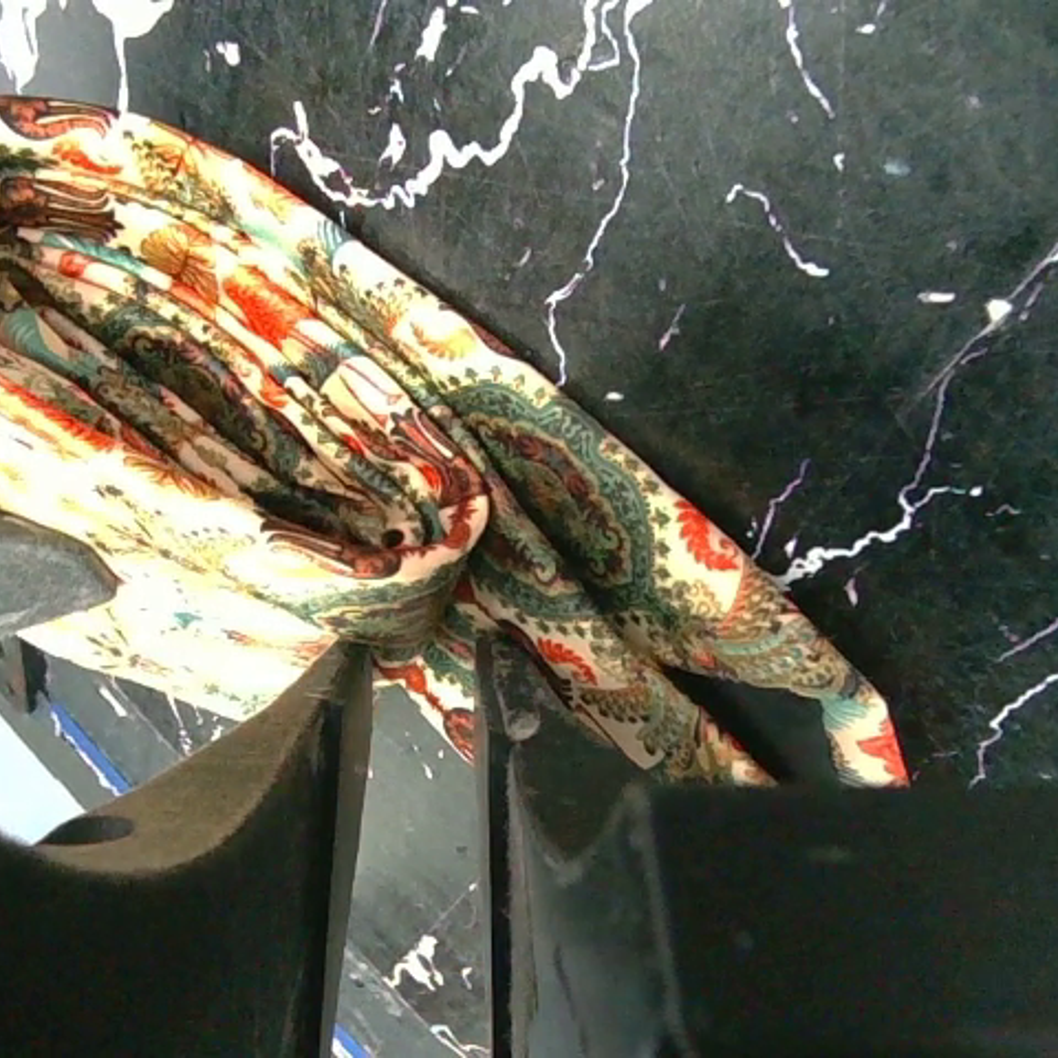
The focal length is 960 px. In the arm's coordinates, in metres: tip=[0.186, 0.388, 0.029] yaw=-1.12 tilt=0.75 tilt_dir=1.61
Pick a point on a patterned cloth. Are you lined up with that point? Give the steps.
Patterned cloth: pixel (166, 373)
Spot straight below the gripper: (418, 651)
Gap right in the image ≈ -0.035 m
Gap up in the image ≈ 0.042 m
Image right, in the arm's axes = (cos(yaw), sin(yaw)) = (cos(-1.12), sin(-1.12)) = (0.436, -0.900)
Image up, in the arm's axes = (-sin(yaw), cos(yaw)) = (0.900, 0.436)
Move = gap right × image right + gap up × image up = -0.035 × (0.436, -0.900) + 0.042 × (0.900, 0.436) = (0.023, 0.050) m
Target = tip + move = (0.186, 0.388) + (0.023, 0.050) = (0.209, 0.438) m
Length of the move = √(0.023² + 0.050²) = 0.055 m
Lined up (within 0.02 m)? 0.055 ≥ 0.02, so no
